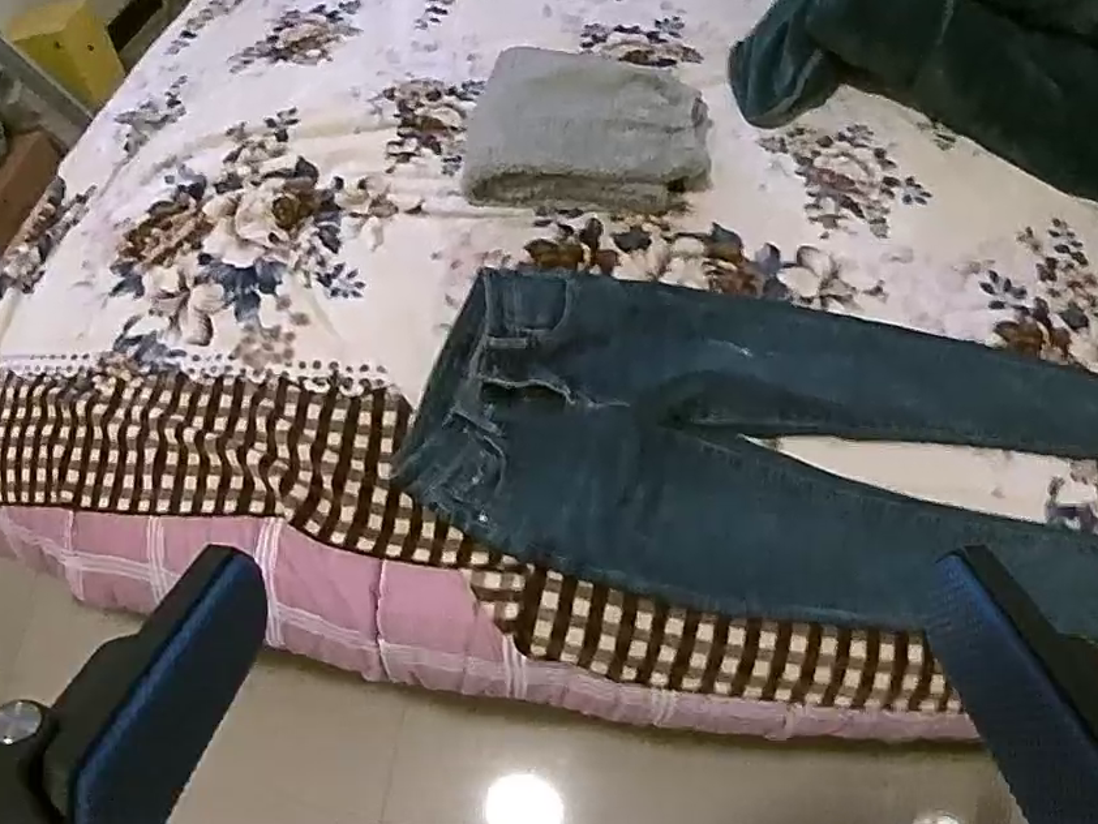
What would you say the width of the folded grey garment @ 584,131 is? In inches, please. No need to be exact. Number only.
12
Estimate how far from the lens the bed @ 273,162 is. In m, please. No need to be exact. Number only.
1.07
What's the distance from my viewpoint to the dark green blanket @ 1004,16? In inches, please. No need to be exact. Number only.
39
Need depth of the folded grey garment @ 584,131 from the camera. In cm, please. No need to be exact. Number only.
96
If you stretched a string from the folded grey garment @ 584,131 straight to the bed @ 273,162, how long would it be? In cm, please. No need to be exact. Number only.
47
